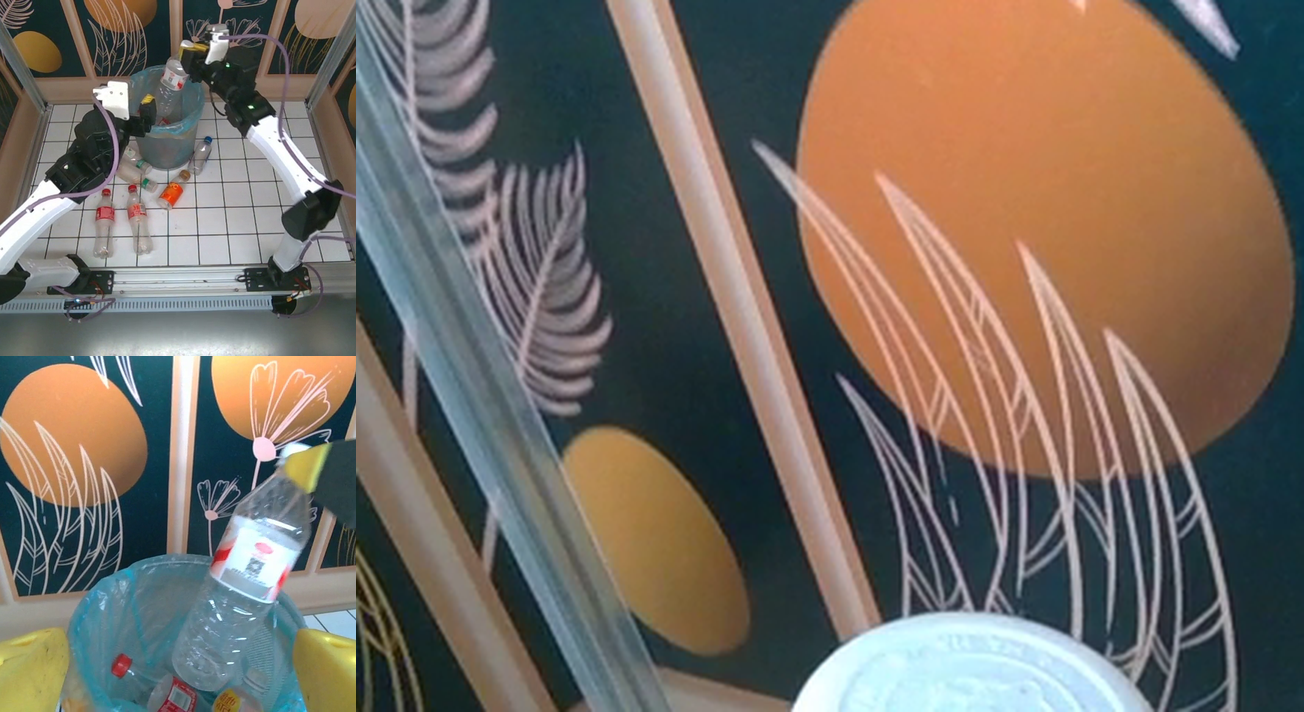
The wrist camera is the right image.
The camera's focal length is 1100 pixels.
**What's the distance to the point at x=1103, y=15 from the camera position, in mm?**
Approx. 381 mm

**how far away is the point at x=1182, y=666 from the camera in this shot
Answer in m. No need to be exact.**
Approx. 0.49 m

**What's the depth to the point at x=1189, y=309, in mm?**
Approx. 408 mm

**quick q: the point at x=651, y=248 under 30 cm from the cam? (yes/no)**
No

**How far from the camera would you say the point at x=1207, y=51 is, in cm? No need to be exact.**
Approx. 36 cm

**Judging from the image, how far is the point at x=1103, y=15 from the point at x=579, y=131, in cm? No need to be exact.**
Approx. 31 cm

